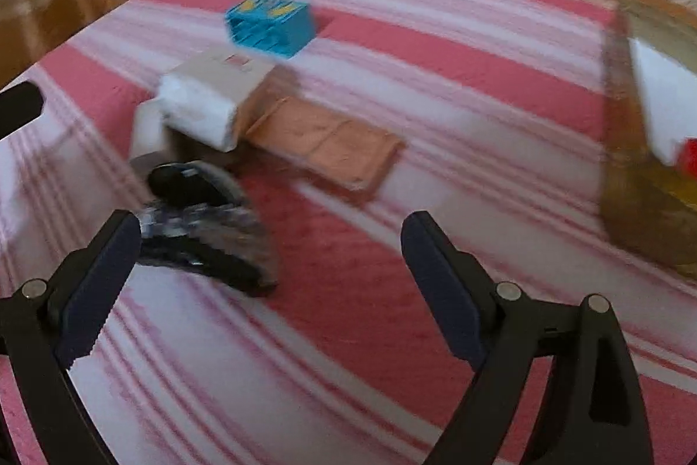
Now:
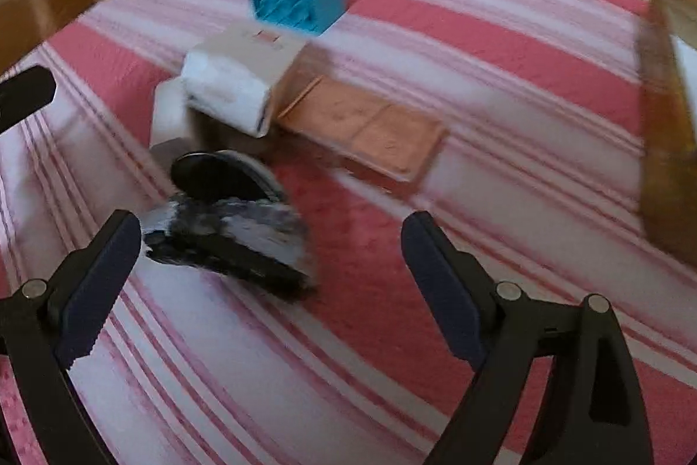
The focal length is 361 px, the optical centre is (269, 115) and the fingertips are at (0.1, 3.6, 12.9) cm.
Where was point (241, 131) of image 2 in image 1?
[210, 146]
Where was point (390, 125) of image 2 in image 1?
[347, 139]
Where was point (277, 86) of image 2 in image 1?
[244, 105]
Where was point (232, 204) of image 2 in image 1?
[200, 210]
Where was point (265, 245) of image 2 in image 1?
[230, 246]
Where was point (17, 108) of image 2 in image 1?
[10, 120]
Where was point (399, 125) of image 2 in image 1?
[356, 138]
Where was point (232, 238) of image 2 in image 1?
[198, 239]
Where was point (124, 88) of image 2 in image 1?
[109, 107]
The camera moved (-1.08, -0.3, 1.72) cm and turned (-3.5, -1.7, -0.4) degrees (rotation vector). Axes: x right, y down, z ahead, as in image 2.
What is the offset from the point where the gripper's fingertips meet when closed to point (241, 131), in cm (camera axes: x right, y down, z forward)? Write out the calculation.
Same point in image 1: (210, 146)
Lens distortion: small
Corrected for the turn = (210, 146) rotated by (3.5, 1.7, 0.4) degrees = (221, 123)
Parallax in x = 221 − 241 = -20 px
Pixels from centre = 221 − 269 = -48 px
Depth = (focal length × move right − pixels from centre × move ahead) ÷ parallax = (361 × (-1.08) − (-48) × 1.72) ÷ (-20) = (-389.88 − (-82.56)) ÷ (-20) = -307.32 ÷ (-20) = 15.4 cm
Right of the camera = (x − centre x) × depth ÷ focal length = (241 − 269) × 15.4 ÷ 361 = -1.2 cm
Down from the camera = (y − centre y) × depth ÷ focal length = (131 − 115) × 15.4 ÷ 361 = 0.7 cm
From the fingertips = (right, down, depth) − fingertips = (-1.2, 0.7, 15.4) − (0.1, 3.6, 12.9) = (-1.3, -2.9, 2.5) cm
Between the fingers? no
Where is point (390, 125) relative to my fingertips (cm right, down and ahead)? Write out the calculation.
Same point in image 1: (347, 139)
Lens distortion: too large to triangulate
Depth by eye ≈ 15.5 cm
Right of the camera ≈ 5.4 cm
Down from the camera ≈ 0.5 cm
From the fingertips = (right, down, depth) − fingertips = (5.4, 0.5, 15.5) − (0.1, 3.6, 12.9) = (5.3, -3.1, 2.6) cm
Between the fingers? no
